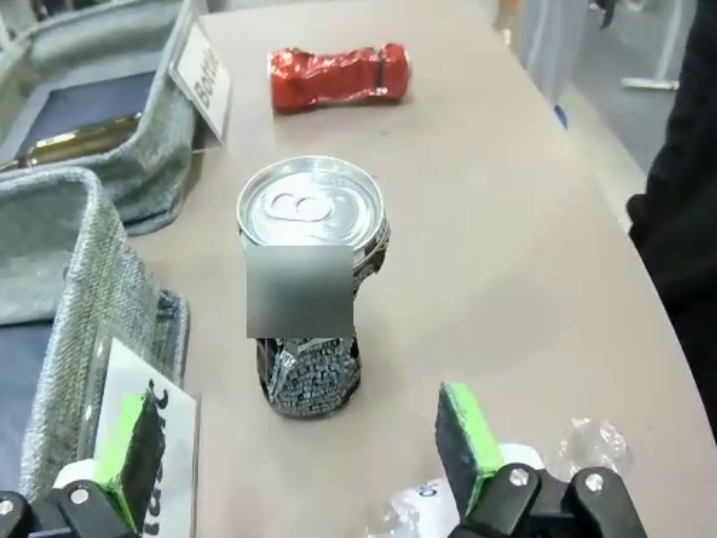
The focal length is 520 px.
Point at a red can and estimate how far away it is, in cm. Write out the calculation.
Location: (339, 73)
Endpoints: (338, 52), (340, 104)
Span in the image = sqrt((340 - 338)^2 + (104 - 52)^2) = 52 px
Real span ≈ 4.6 cm
Depth = focal length * real span / span in the image = 520 * 4.6 / 52 = 46.0 cm
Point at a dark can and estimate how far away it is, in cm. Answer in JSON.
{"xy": [311, 290], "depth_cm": 18.5}
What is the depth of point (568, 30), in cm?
143.1
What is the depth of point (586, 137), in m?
1.91
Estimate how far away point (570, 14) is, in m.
1.39
